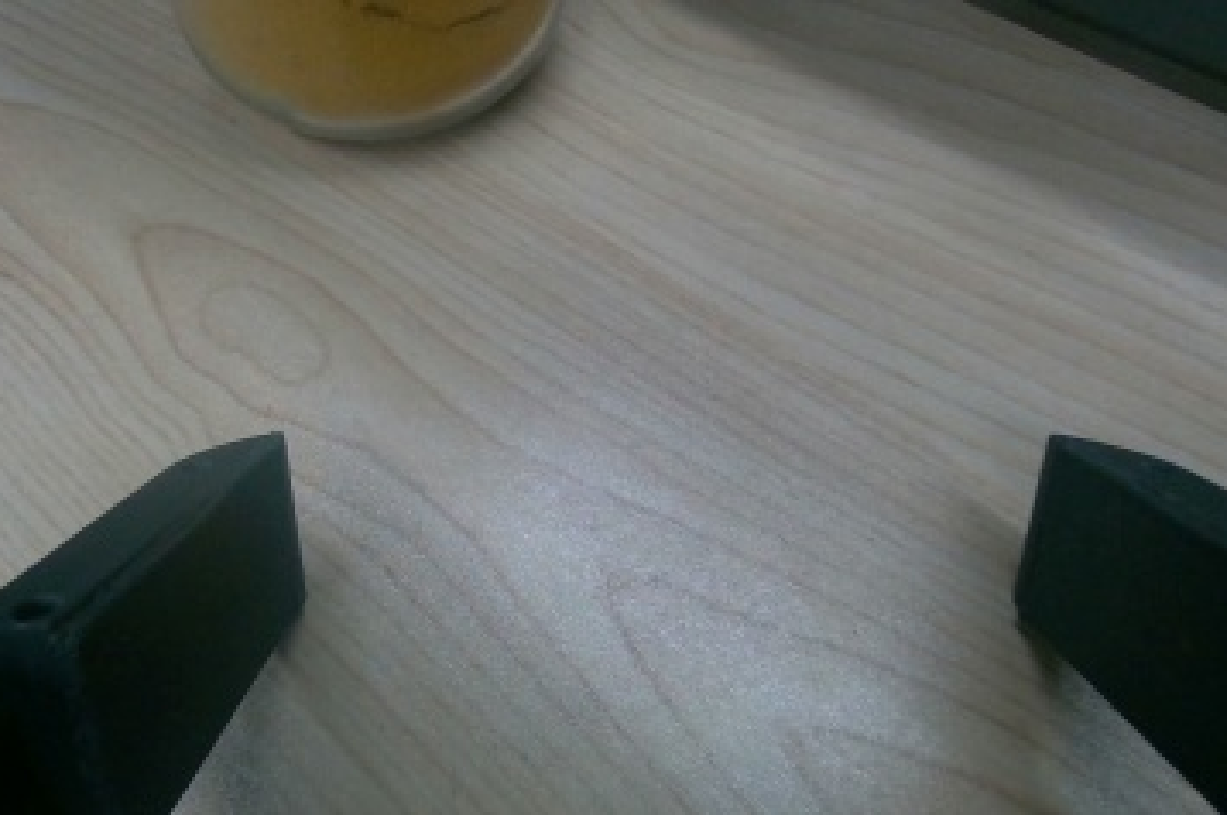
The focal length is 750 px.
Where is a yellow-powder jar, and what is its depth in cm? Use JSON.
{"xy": [368, 70], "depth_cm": 10.8}
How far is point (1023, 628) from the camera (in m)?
0.090
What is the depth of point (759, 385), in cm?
10.6
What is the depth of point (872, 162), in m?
0.124
